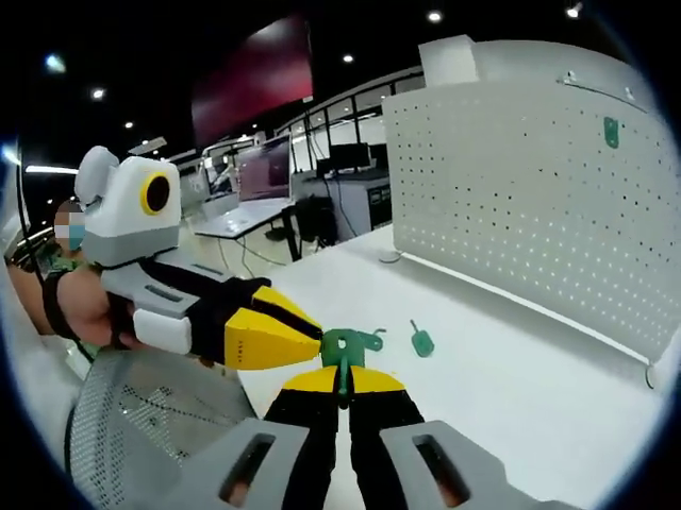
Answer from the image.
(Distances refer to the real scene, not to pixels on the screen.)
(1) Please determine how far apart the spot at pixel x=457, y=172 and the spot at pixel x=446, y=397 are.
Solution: 35.2 cm
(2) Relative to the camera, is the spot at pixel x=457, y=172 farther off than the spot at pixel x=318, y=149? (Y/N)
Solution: N
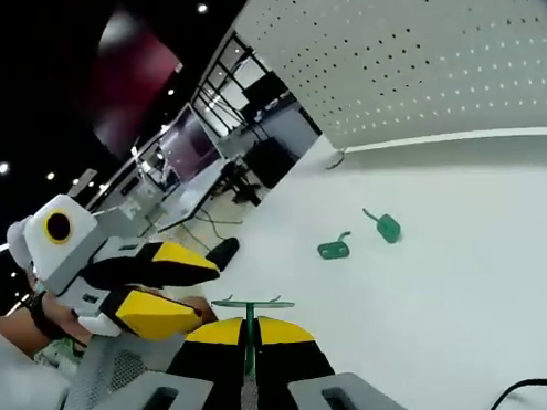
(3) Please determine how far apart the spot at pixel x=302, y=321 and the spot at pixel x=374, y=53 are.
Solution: 38.2 cm
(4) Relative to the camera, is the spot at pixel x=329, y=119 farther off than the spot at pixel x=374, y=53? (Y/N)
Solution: Y
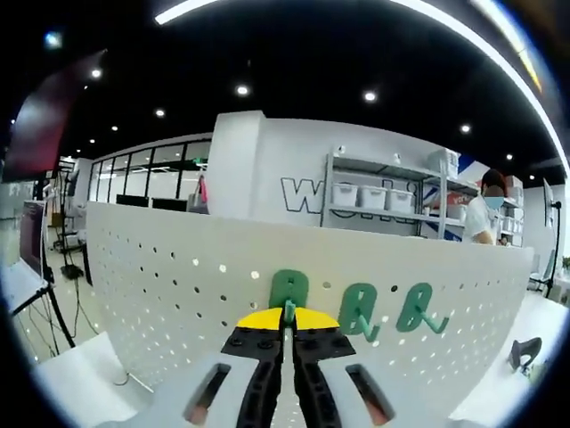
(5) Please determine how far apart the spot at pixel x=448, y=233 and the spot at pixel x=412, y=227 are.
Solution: 59.3 cm
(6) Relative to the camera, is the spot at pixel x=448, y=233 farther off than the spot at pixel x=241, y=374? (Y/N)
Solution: Y
